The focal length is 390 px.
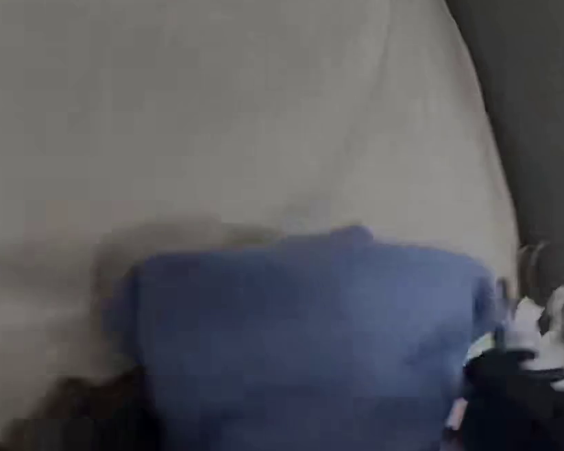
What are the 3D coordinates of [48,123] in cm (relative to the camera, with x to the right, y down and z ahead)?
(-6.6, -2.7, 9.5)

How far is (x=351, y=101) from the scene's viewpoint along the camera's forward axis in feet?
0.821

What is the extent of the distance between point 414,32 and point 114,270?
50.0 centimetres

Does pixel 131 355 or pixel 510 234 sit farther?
pixel 510 234

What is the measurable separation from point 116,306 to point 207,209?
0.048 meters

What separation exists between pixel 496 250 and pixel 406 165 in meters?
0.363

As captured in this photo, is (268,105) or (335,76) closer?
(268,105)

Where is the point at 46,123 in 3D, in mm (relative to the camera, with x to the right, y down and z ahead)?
(-66, -27, 94)

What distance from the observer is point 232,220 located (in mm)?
145

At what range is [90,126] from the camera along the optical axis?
0.105 m

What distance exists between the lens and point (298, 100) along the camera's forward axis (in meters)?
0.197

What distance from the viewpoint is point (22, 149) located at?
8.8cm

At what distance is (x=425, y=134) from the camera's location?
37.9 cm

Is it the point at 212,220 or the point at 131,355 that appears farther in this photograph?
the point at 212,220

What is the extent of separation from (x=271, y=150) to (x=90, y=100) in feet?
0.275

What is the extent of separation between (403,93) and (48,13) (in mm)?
327

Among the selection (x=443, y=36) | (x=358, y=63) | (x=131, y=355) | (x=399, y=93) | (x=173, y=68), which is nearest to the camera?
(x=131, y=355)

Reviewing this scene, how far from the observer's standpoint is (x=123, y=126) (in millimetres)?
115

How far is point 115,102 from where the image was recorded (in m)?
0.113

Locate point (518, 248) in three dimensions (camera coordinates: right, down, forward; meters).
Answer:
(0.524, 0.059, 0.762)

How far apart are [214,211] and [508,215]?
778 millimetres

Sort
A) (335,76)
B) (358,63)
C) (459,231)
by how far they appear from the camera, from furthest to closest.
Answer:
(459,231)
(358,63)
(335,76)

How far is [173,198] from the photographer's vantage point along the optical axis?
125 millimetres
